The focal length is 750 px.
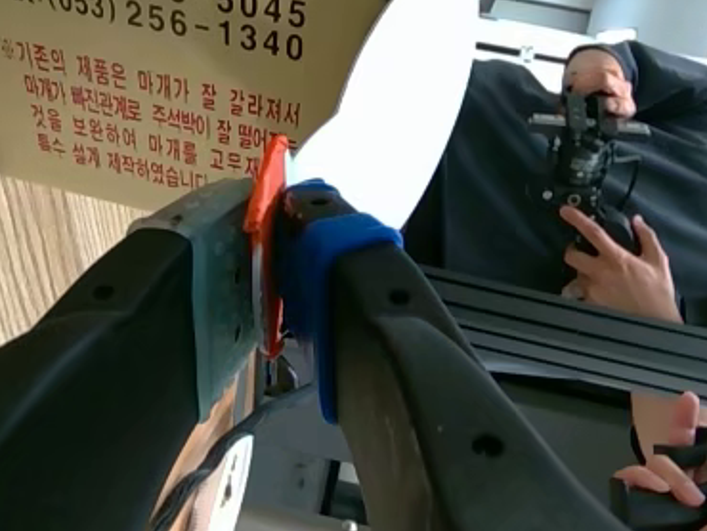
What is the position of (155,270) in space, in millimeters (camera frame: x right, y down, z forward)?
(-24, 0, 93)

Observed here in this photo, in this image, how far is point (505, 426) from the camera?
69 millimetres

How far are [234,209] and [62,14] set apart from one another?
86 mm

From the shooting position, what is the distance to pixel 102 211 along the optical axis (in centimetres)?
30.6

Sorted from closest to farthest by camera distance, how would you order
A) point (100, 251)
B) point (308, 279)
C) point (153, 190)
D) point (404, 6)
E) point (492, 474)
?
point (492, 474)
point (308, 279)
point (404, 6)
point (153, 190)
point (100, 251)

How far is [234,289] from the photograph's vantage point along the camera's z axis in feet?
0.38

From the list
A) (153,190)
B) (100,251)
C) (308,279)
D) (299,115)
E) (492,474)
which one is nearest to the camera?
(492,474)

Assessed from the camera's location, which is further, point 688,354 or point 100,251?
point 688,354

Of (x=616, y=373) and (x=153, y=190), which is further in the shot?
(x=616, y=373)

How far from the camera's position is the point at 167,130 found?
0.18m

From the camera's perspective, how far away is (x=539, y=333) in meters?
0.86

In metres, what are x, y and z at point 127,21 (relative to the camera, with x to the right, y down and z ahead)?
(-0.051, -0.054, 0.161)

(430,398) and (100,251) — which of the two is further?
(100,251)

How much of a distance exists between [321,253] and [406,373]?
28 millimetres

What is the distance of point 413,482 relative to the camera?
68mm

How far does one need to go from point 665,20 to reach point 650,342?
239.2 cm

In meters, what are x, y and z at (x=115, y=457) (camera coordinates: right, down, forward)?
(-0.026, 0.021, 0.085)

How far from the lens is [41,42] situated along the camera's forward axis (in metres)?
0.17

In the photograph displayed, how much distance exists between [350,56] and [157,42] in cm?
4.5

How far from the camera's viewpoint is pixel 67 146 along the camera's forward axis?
0.635 ft

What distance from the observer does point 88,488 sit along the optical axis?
0.259ft

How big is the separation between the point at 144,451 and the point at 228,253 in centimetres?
3.1

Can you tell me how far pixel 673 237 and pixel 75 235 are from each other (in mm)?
912
